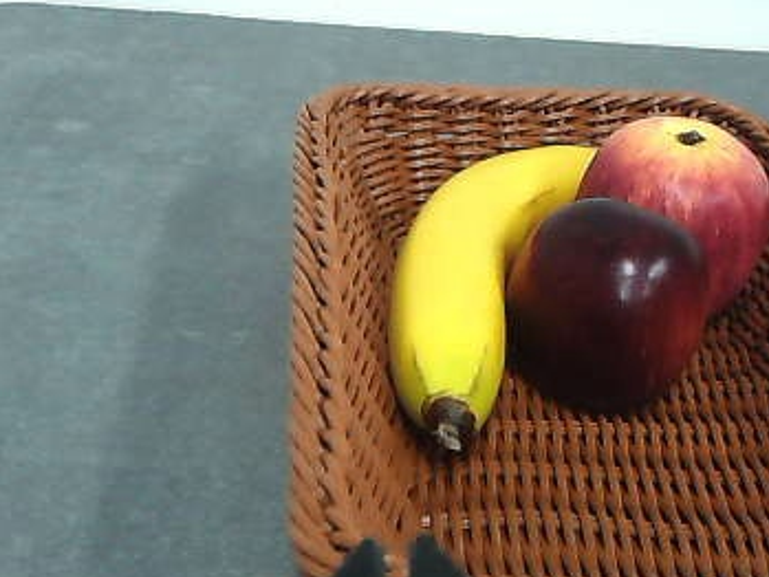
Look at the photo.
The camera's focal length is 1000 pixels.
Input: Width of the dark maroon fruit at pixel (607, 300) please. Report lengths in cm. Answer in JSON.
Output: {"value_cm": 6.0}
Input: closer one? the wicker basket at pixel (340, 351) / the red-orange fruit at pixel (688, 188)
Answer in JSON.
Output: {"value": "wicker basket"}
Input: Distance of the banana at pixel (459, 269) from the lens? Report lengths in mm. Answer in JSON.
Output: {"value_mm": 319}
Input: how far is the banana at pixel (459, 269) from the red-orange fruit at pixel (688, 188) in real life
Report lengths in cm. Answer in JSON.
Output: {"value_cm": 8.5}
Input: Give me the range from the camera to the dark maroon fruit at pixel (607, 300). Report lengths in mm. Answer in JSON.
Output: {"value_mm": 301}
